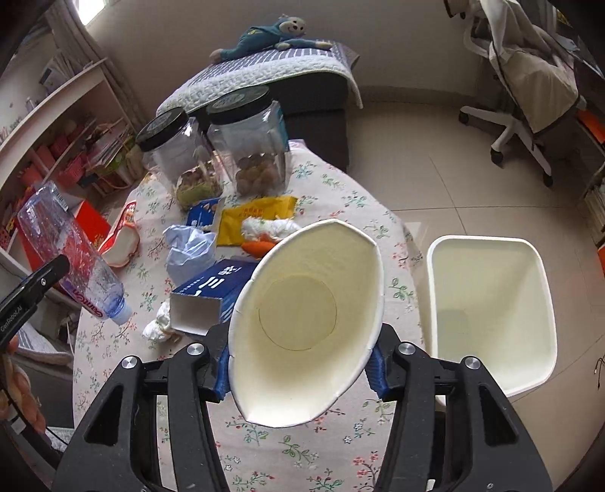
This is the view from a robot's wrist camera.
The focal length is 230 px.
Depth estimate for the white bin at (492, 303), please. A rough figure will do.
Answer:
Around 13 in
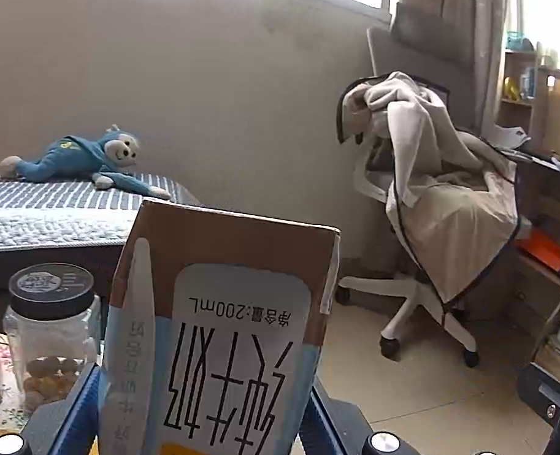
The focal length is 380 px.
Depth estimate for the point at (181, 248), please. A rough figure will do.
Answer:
Around 3 in
